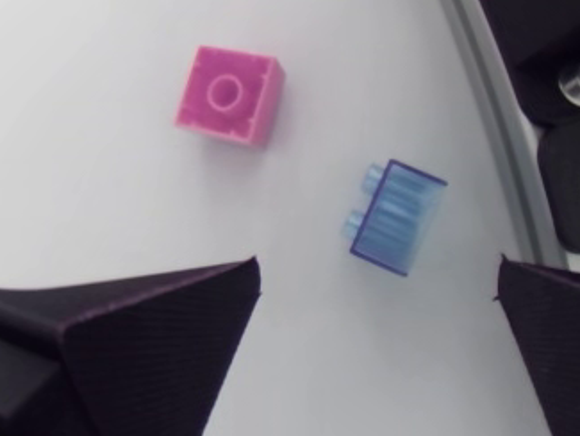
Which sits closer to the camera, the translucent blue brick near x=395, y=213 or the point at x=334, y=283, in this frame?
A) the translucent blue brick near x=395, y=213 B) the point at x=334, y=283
A
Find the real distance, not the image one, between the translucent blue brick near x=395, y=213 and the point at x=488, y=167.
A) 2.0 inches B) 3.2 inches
A
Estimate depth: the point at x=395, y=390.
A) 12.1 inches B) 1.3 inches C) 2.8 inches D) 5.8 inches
D
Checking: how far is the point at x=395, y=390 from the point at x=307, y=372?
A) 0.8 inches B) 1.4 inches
B
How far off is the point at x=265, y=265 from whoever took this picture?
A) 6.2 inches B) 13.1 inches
A
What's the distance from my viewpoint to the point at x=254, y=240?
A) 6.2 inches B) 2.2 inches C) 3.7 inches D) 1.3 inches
A
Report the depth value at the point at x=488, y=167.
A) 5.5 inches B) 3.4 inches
A
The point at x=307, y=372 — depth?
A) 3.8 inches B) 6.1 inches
B
